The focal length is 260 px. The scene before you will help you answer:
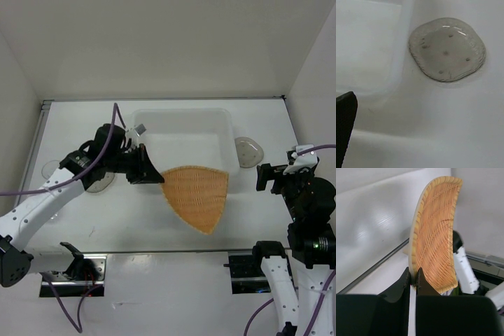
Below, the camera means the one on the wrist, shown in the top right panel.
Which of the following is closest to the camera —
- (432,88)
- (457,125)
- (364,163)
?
(364,163)

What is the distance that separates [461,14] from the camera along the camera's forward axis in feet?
1.830

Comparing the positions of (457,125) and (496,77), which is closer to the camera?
(457,125)

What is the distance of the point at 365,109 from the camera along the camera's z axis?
46.1 centimetres

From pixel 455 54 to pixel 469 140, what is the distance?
0.170 metres

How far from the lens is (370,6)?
1.835 ft

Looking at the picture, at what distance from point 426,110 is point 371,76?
12.2 cm

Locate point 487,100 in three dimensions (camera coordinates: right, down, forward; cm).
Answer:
(12.4, 3.1, 47.1)

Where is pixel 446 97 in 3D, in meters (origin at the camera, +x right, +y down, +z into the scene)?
(0.049, 0.024, 0.472)

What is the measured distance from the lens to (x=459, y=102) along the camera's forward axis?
469mm

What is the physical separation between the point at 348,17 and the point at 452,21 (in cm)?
22.1

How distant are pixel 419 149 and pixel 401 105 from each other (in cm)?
8.2

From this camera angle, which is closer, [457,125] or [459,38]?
[457,125]

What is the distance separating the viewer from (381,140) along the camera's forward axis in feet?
1.439

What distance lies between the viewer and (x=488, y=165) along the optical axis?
1.386 feet

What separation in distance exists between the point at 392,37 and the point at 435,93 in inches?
5.89

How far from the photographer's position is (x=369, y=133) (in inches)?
17.43

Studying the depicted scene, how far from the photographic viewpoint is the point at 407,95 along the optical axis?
18.64 inches

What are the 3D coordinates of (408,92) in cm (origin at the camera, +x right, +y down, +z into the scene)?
(-2.0, 1.6, 47.5)

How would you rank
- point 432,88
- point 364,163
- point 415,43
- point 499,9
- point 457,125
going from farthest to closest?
1. point 499,9
2. point 415,43
3. point 432,88
4. point 457,125
5. point 364,163

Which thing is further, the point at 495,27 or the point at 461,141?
the point at 495,27

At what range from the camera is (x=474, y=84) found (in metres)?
0.484
